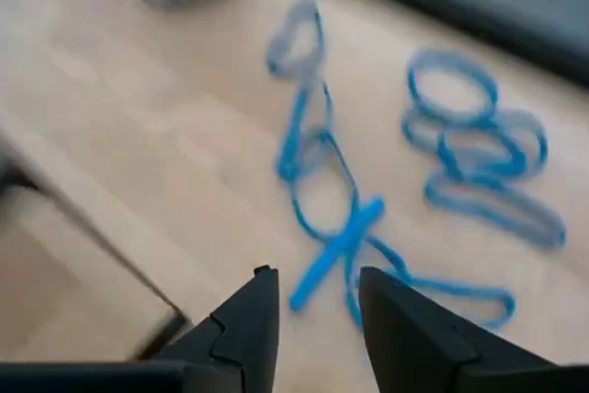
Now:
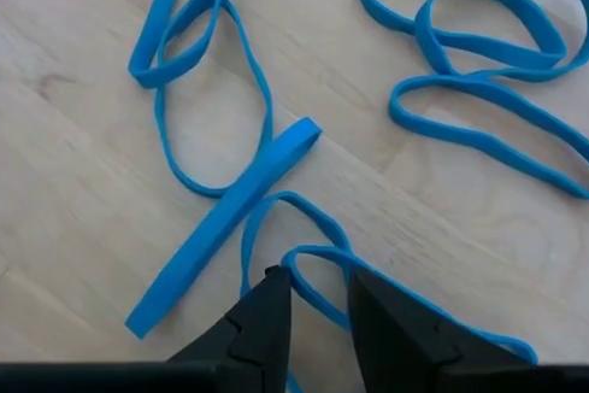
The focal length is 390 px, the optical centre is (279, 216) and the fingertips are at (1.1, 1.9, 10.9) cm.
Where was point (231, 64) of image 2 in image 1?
[333, 168]
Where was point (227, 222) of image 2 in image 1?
[338, 253]
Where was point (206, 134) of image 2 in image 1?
[320, 206]
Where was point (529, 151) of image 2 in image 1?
[512, 216]
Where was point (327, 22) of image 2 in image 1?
[385, 145]
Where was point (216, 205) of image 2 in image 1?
[331, 244]
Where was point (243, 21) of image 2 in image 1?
[340, 146]
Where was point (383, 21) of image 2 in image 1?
[418, 144]
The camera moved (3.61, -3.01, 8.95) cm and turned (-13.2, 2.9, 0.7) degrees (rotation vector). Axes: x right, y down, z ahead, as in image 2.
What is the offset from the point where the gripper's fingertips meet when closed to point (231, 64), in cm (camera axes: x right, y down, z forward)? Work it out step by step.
Same point in image 1: (333, 168)
Lens distortion: small
Corrected for the turn = (333, 168) rotated by (13.2, -2.9, -0.7) degrees = (314, 72)
Disparity in x = 314 - 231 = 83 px
Pixels from centre = 314 - 279 = 35 px
Depth = (focal length * move right - pixels from centre * move ahead) / disparity = (390 * 3.61 - 35 * 8.95) / 83 = (1407.9 - 313.25) / 83 = 1094.65 / 83 = 13.2 cm
Right of the camera = (x - centre x) * depth / focal length = (231 - 279) * 13.2 / 390 = -1.6 cm
Down from the camera = (y - centre y) * depth / focal length = (64 - 216) * 13.2 / 390 = -5.1 cm
From the fingertips = (right, down, depth) - fingertips = (-1.6, -5.1, 13.2) - (1.1, 1.9, 10.9) = (-2.7, -7.0, 2.3) cm
Between the fingers? no
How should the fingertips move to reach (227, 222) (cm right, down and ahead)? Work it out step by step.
Same point in image 1: (338, 253)
Lens distortion: small
Corrected for the turn = (338, 253) rotated by (13.2, -2.9, -0.7) degrees = (318, 162)
Disparity in x = 318 - 227 = 91 px
Pixels from centre = 318 - 279 = 39 px
Depth = (focal length * move right - pixels from centre * move ahead) / disparity = (390 * 3.61 - 39 * 8.95) / 91 = (1407.9 - 349.05) / 91 = 1058.85 / 91 = 11.6 cm
Right of the camera = (x - centre x) * depth / focal length = (227 - 279) * 11.6 / 390 = -1.5 cm
Down from the camera = (y - centre y) * depth / focal length = (222 - 216) * 11.6 / 390 = 0.2 cm
From the fingertips = (right, down, depth) - fingertips = (-1.5, 0.2, 11.6) - (1.1, 1.9, 10.9) = (-2.6, -1.7, 0.7) cm
Between the fingers? maybe
